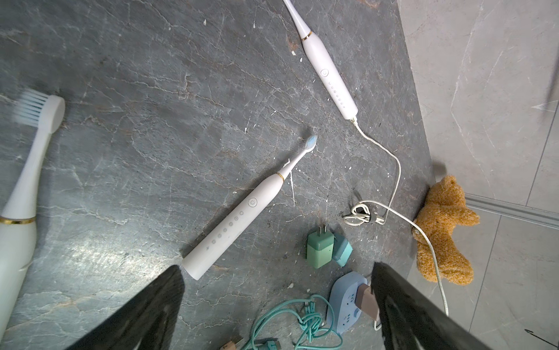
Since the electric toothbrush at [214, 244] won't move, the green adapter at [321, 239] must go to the left in the image to meet it.
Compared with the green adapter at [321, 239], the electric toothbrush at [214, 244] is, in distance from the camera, closer.
